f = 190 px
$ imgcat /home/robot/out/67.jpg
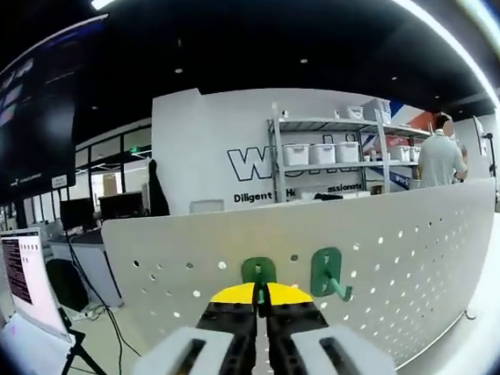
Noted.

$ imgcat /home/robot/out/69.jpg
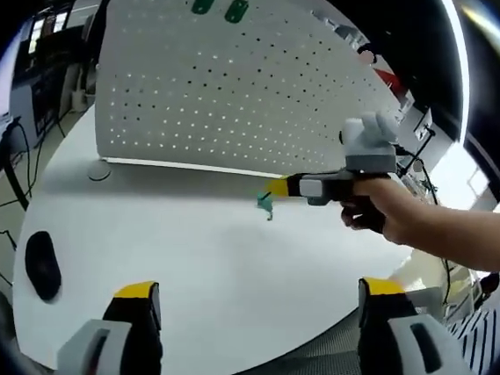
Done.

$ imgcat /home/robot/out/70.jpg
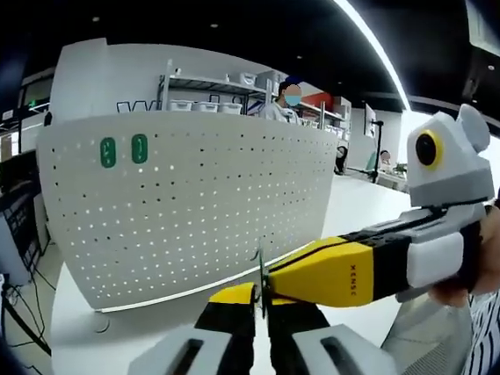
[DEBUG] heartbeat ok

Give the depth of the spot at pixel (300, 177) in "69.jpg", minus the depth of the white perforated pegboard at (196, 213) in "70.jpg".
-0.098m
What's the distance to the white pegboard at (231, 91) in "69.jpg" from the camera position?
around 0.287m
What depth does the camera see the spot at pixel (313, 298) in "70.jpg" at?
around 0.068m
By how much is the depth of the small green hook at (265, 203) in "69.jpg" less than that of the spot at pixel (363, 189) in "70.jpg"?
0.981m
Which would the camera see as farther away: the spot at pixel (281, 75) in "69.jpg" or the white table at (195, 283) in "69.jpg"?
the spot at pixel (281, 75) in "69.jpg"
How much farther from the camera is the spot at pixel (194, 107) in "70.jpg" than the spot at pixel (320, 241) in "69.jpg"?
1.738m
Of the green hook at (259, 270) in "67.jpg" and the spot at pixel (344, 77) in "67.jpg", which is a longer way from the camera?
the spot at pixel (344, 77) in "67.jpg"
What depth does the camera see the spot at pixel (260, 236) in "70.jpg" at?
around 0.435m
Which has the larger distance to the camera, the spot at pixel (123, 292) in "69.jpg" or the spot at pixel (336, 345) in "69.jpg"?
the spot at pixel (336, 345) in "69.jpg"
